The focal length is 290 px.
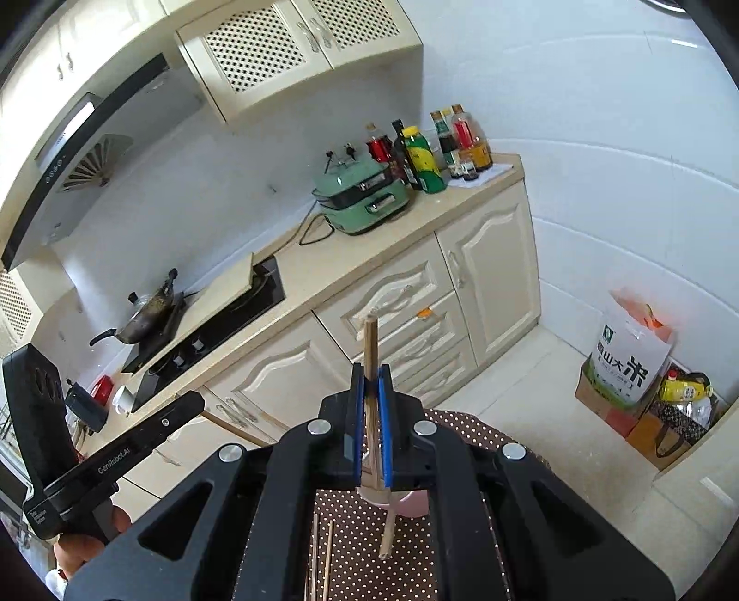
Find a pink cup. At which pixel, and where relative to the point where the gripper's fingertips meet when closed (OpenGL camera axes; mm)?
(410, 504), offset (45, -184, -122)

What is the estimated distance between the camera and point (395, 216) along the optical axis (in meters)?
0.851

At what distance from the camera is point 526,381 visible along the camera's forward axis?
3.400 feet

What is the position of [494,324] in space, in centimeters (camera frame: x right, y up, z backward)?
(49.5, -9.1, -103.8)

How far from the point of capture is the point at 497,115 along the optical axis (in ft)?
2.304

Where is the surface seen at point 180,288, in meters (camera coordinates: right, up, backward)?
(-0.835, 0.059, -1.071)

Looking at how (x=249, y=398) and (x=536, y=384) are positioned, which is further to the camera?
(x=536, y=384)

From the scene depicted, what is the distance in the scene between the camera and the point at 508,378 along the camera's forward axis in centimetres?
108.7

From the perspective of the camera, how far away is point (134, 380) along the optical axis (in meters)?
0.882

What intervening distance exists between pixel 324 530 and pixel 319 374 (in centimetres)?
52.3

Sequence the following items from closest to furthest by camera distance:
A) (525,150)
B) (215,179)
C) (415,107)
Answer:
(525,150)
(215,179)
(415,107)

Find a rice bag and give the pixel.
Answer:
(623, 356)

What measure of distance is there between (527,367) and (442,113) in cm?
105.6

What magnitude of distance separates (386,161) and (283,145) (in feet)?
1.378

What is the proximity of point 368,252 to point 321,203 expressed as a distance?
33.3 centimetres

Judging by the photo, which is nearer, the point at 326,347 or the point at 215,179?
the point at 326,347

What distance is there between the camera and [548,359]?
1.053m

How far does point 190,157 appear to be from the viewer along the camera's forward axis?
2.830 feet

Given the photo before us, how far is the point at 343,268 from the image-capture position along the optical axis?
0.738 meters
